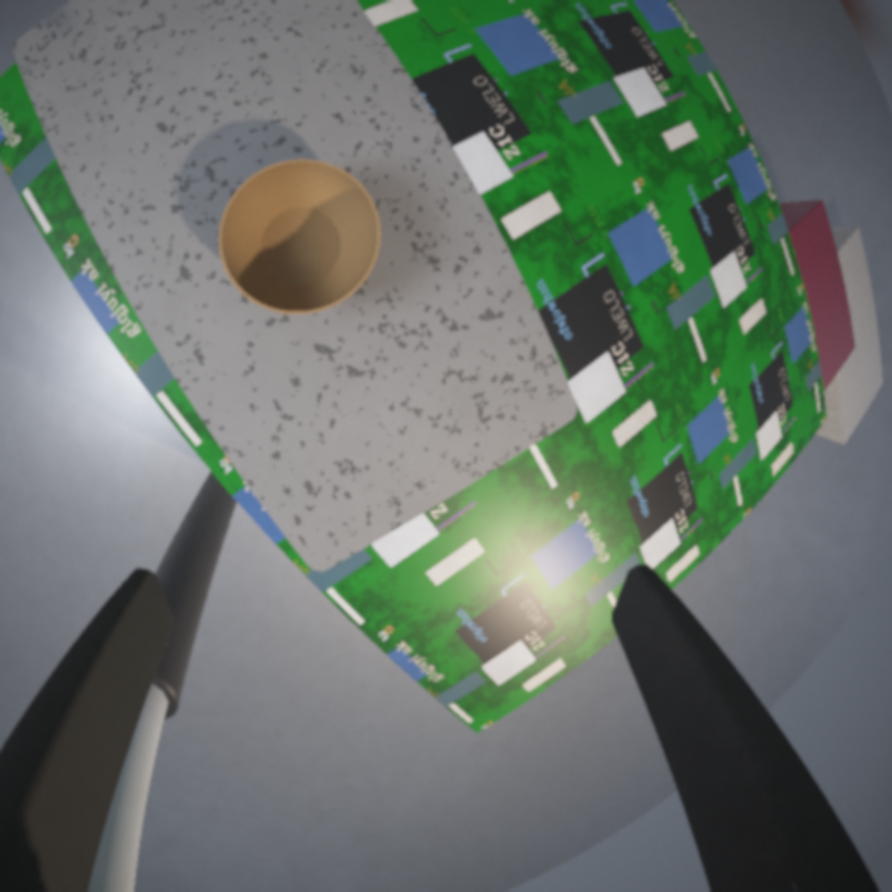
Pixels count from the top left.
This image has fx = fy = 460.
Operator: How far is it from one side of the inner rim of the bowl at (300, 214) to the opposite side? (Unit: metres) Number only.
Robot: 0.108
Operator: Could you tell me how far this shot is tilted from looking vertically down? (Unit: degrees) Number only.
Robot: 23
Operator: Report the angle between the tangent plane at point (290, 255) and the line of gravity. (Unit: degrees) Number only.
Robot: 90
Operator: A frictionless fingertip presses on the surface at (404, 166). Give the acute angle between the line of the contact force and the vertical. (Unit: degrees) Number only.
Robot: 0
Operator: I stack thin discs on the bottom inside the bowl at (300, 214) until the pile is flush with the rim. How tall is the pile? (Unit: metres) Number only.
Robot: 0.052
